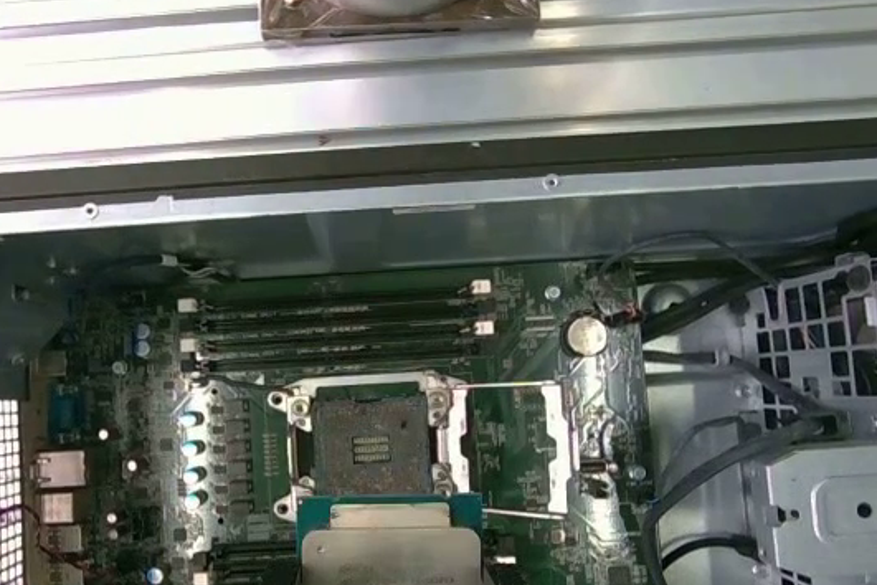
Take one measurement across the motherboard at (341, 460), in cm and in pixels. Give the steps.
True size ≈ 29.9 cm
Opposite edges: (38, 465), (644, 457)
Apparent size = √((644 − 38)² + (465 − 457)²) = 606 px
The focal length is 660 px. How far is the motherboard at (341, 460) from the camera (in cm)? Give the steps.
Depth = focal length × true size ÷ apparent size = 660 × 29.9 ÷ 606 = 32.6 cm
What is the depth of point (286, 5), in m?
0.37
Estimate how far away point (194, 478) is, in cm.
32.9
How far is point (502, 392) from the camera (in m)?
0.34
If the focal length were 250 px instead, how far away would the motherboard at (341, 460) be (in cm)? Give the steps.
Depth = focal length × true size ÷ apparent size = 250 × 29.9 ÷ 606 = 12.3 cm
